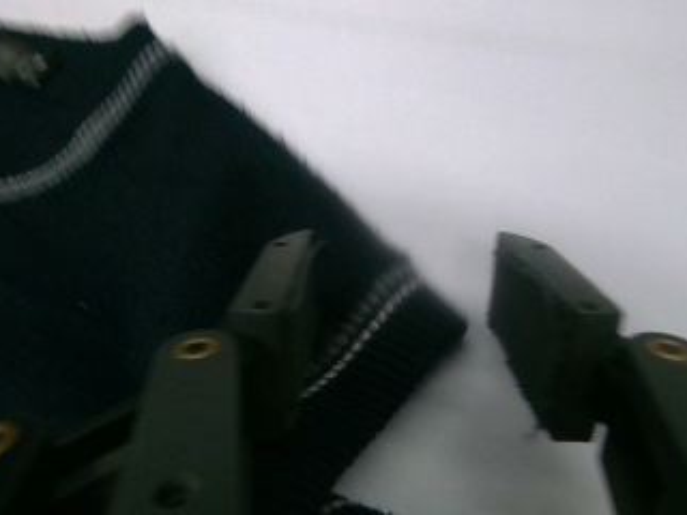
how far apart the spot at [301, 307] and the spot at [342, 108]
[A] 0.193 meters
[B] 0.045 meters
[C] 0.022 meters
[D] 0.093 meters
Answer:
D
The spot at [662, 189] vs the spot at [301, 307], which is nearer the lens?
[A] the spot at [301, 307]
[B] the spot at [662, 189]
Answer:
A
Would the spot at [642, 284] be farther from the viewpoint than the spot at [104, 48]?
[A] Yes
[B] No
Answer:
B
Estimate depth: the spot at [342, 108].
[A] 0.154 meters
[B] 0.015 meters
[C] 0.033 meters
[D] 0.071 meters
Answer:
A
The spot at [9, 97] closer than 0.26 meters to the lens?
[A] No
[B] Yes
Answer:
B
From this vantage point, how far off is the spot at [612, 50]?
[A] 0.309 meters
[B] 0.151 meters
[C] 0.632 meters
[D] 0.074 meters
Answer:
B
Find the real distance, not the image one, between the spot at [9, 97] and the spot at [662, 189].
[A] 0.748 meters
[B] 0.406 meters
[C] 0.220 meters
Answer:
C
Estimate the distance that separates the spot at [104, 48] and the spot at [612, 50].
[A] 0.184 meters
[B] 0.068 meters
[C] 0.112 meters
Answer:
A
